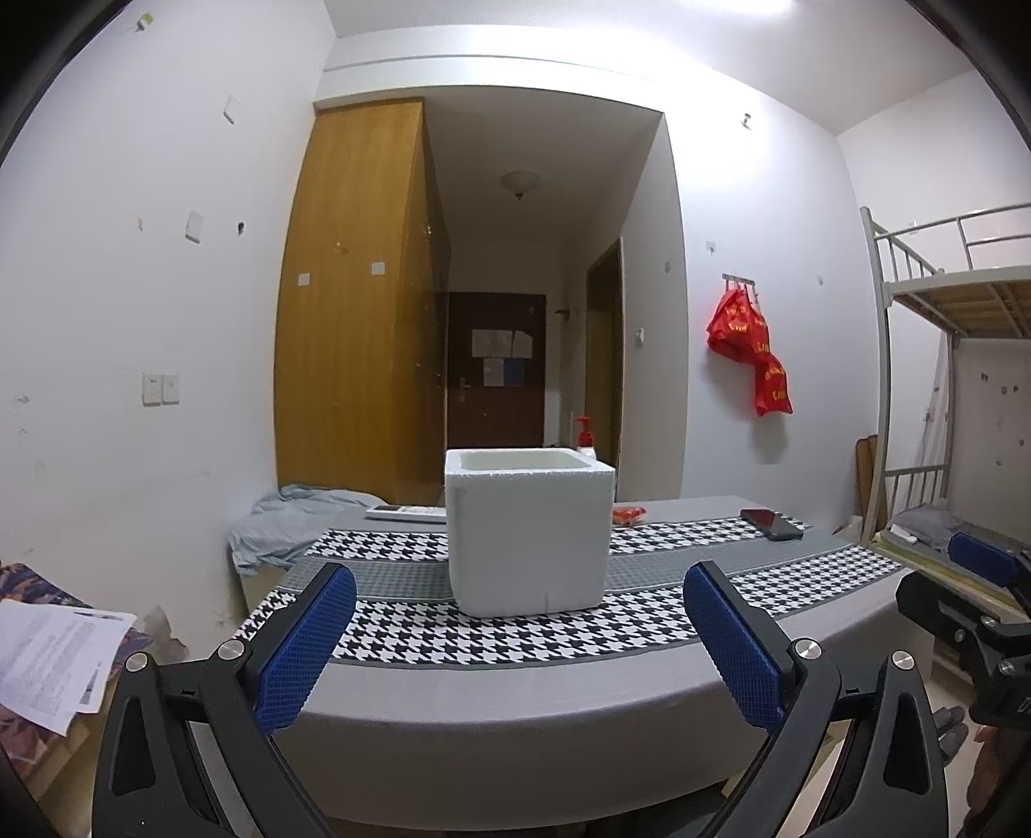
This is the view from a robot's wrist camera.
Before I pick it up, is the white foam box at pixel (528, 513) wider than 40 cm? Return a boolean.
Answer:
false
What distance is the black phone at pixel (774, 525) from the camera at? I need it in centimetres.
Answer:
approximately 64.4 cm
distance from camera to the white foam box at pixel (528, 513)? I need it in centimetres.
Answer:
approximately 39.1 cm
